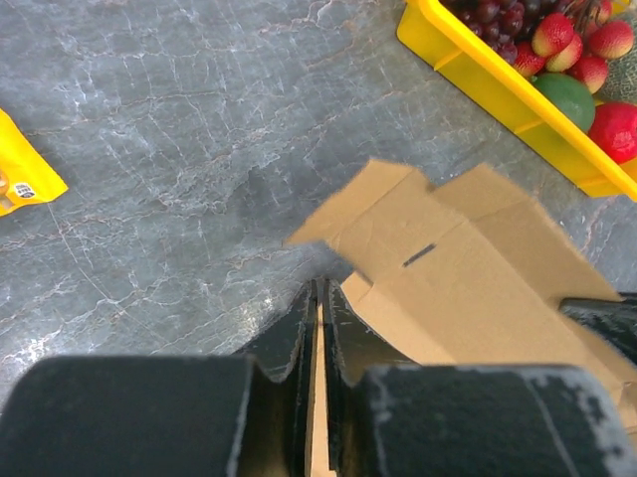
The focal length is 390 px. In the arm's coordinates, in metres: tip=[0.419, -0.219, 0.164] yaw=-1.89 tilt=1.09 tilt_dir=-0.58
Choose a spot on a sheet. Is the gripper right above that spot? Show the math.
Sheet: pixel (478, 268)
Going straight down, the gripper lands at: (229, 296)
Offset right in the image ≈ 0.152 m
Offset up in the image ≈ 0.019 m
Image right, in the arm's axes = (cos(yaw), sin(yaw)) = (cos(-1.89), sin(-1.89)) = (-0.314, -0.949)
Image up, in the arm's axes = (-sin(yaw), cos(yaw)) = (0.949, -0.314)
Move = offset right × image right + offset up × image up = 0.152 × (-0.314, -0.949) + 0.019 × (0.949, -0.314) = (-0.030, -0.150) m
Goal = tip + move = (0.419, -0.219) + (-0.030, -0.150) = (0.389, -0.369) m
Length of the move = √((-0.030)² + (-0.150)²) = 0.153 m
Lined up (within 0.02 m)? 0.153 ≥ 0.02, so no
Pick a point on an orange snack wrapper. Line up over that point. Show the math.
Orange snack wrapper: pixel (20, 164)
Going straight down, the gripper lands at: (229, 296)
Offset right in the image ≈ -0.126 m
Offset up in the image ≈ 0.071 m
Image right, in the arm's axes = (cos(yaw), sin(yaw)) = (cos(-1.89), sin(-1.89)) = (-0.314, -0.949)
Image up, in the arm's axes = (-sin(yaw), cos(yaw)) = (0.949, -0.314)
Move = offset right × image right + offset up × image up = -0.126 × (-0.314, -0.949) + 0.071 × (0.949, -0.314) = (0.107, 0.097) m
Goal = tip + move = (0.419, -0.219) + (0.107, 0.097) = (0.526, -0.122) m
Length of the move = √(0.107² + 0.097²) = 0.144 m
Lined up before the move (within 0.02 m)? 0.144 ≥ 0.02, so no
